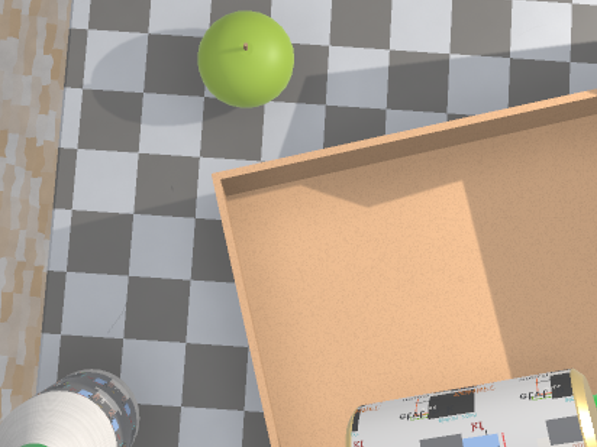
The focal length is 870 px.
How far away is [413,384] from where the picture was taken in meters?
0.58

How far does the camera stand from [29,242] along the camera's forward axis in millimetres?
1177

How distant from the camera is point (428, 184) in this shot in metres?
0.59

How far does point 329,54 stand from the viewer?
1.949ft

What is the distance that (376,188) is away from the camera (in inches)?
23.16

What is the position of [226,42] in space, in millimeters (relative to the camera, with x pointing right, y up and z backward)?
(-45, 113, -533)

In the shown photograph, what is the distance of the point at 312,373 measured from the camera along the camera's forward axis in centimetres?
58.0

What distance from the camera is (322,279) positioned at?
583 millimetres

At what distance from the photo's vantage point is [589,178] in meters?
0.60

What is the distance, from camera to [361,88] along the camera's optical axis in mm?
594
